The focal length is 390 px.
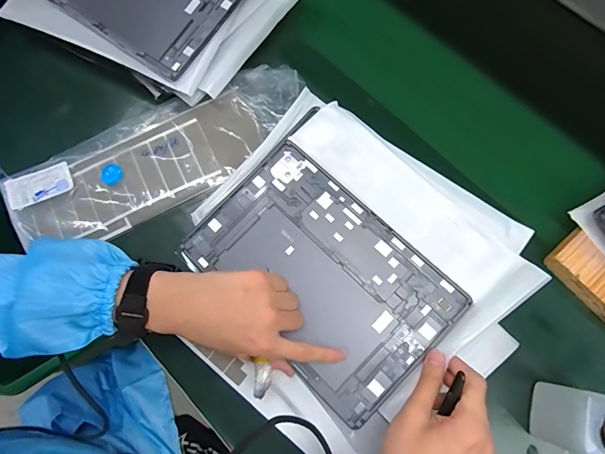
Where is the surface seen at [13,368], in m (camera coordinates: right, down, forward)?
(-0.400, 0.197, 0.536)

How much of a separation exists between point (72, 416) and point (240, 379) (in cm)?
22.6

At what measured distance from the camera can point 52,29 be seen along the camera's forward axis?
48.9 centimetres

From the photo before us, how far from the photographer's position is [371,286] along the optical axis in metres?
0.396

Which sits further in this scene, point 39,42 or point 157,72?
point 39,42

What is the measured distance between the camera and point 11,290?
32.7cm

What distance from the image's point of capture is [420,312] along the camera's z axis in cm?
38.6

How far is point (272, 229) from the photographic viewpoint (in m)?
0.418

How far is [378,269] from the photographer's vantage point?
0.399 m

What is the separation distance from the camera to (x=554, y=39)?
2.482ft

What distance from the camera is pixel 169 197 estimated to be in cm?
45.8

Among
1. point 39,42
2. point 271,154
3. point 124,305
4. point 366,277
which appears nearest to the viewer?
point 124,305

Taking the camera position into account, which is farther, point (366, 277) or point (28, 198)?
point (28, 198)

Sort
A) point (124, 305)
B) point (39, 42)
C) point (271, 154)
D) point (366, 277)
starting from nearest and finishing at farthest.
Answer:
point (124, 305), point (366, 277), point (271, 154), point (39, 42)

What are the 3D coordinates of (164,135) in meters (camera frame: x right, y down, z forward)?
(-0.167, -0.112, 0.476)

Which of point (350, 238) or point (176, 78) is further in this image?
point (176, 78)

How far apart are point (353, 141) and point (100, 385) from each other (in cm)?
47.3

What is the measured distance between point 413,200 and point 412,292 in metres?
0.100

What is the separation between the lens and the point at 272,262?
409mm

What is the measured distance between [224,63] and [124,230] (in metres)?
0.230

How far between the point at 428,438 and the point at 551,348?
0.185 metres

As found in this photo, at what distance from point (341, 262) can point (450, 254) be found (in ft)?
0.366

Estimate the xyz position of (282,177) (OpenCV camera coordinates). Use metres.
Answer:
(-0.021, -0.054, 0.430)
